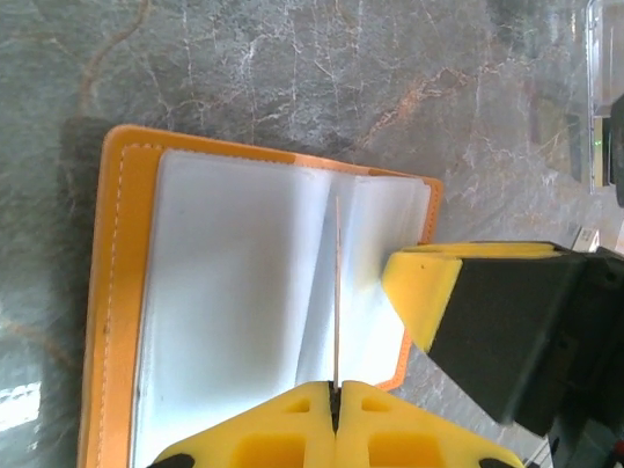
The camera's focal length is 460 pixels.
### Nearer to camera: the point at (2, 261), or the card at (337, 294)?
point at (2, 261)

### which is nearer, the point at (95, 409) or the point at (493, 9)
point at (95, 409)

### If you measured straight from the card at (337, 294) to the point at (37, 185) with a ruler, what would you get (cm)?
9.9

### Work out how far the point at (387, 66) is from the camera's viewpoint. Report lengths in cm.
17.1

